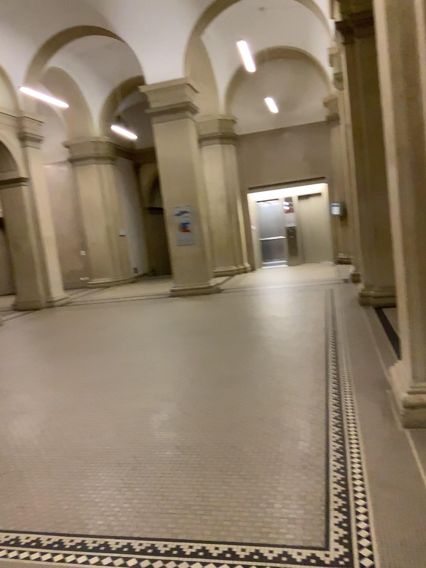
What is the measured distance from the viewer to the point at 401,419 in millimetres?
3234

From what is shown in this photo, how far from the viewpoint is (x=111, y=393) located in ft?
14.6

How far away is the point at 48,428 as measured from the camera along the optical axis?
374 cm

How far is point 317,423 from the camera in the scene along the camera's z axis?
3301 mm

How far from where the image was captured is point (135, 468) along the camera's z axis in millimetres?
2967

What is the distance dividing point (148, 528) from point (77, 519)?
0.42m

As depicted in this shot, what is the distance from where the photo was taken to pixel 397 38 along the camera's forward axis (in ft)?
9.84

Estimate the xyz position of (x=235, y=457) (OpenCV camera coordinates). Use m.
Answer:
(0.15, 1.13, 2.97)

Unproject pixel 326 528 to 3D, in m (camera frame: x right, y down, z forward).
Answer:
(0.53, 1.17, 2.20)

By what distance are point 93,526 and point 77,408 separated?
1803mm

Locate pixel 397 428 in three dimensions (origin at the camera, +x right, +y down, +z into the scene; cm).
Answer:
(123, 100, 312)

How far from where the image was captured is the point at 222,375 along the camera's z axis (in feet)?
15.2

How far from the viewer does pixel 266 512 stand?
2.37 m

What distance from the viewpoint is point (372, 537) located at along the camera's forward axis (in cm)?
211

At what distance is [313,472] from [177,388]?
6.34 ft
